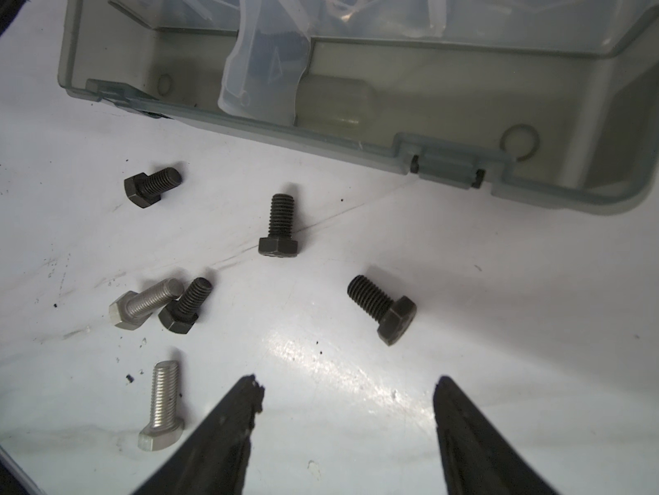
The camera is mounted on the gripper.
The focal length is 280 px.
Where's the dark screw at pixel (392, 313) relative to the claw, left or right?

right

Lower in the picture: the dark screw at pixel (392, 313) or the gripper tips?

The gripper tips.

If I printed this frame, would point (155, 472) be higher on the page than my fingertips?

No.

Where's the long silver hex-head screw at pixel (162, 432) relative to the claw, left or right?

left

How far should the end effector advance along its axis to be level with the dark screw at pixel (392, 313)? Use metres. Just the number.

0.037

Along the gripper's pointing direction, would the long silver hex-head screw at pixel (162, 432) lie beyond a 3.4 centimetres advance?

Yes.

